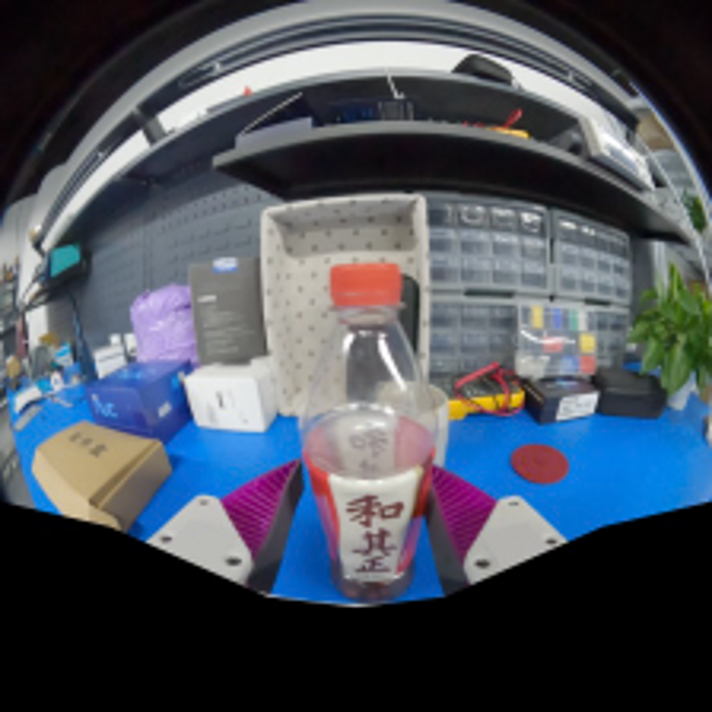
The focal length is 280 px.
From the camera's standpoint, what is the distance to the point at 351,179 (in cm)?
52.1

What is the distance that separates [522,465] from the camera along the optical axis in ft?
0.936

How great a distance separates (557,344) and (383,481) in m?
0.470

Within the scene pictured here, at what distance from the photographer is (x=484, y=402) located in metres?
0.412

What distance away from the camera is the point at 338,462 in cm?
9.7

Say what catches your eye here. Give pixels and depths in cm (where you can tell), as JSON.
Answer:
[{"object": "white perforated panel", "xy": [300, 297], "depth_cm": 48.3}, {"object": "blue bench", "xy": [605, 462]}, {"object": "clear plastic bottle", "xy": [373, 430]}, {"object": "green plant", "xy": [678, 328]}, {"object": "brown cardboard box", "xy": [96, 472]}, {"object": "white box", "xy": [230, 395], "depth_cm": 40.3}]

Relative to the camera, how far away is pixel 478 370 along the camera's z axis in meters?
0.456

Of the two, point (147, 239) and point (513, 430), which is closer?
point (513, 430)

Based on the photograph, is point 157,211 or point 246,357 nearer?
point 246,357

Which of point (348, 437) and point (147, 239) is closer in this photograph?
point (348, 437)

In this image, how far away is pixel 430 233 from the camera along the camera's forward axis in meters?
0.447

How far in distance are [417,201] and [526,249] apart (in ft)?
0.785

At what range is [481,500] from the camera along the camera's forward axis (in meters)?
0.095

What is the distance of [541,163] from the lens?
28.4 centimetres

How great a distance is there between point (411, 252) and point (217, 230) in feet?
1.813

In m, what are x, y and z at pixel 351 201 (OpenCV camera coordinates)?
(-0.009, -0.220, 0.358)

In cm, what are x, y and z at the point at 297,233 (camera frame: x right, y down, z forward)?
(-10.7, -21.4, 45.3)

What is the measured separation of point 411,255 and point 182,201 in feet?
2.418
